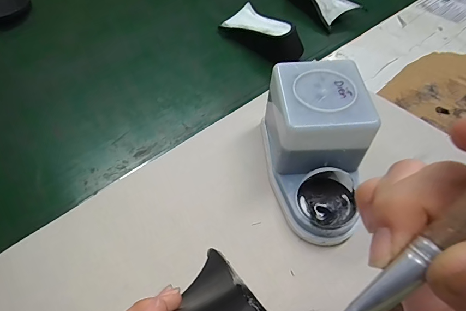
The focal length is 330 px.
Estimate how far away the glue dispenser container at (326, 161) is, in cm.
37.9
